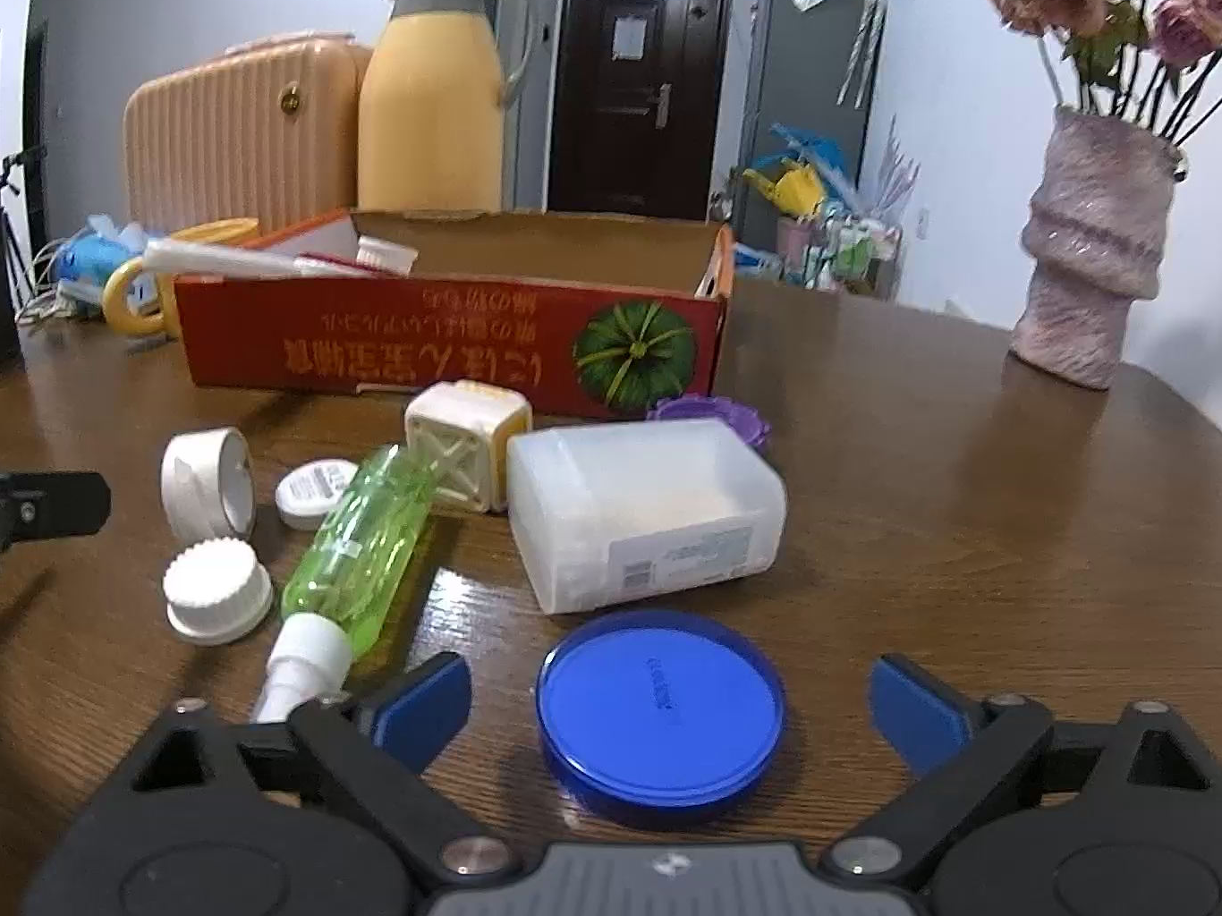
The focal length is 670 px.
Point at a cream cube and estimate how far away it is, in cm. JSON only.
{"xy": [466, 430], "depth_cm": 23.9}
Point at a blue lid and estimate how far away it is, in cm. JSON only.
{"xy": [658, 712], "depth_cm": 16.6}
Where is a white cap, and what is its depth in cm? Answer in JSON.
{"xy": [216, 590], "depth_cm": 17.8}
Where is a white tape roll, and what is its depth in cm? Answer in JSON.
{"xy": [207, 479], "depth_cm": 19.5}
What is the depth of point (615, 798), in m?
0.146
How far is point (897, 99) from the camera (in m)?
2.018
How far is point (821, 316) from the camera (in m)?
0.553
